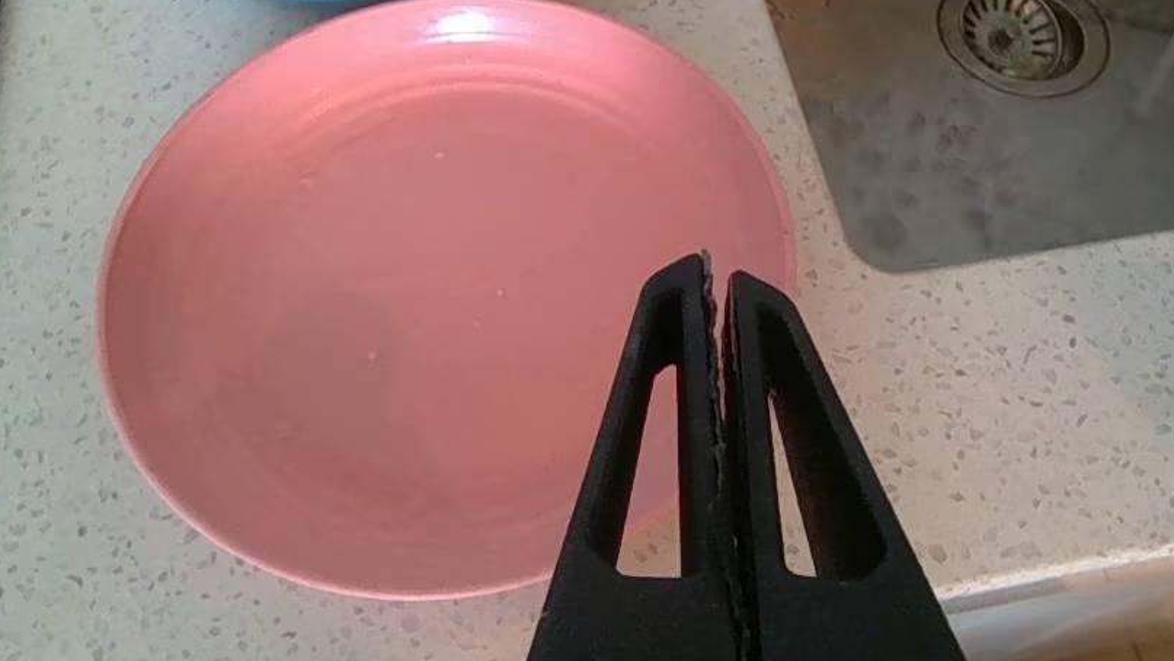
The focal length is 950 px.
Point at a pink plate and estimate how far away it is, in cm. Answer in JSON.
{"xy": [409, 208], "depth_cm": 31.5}
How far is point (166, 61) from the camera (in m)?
0.347
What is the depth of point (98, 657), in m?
0.255
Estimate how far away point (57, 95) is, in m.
0.341
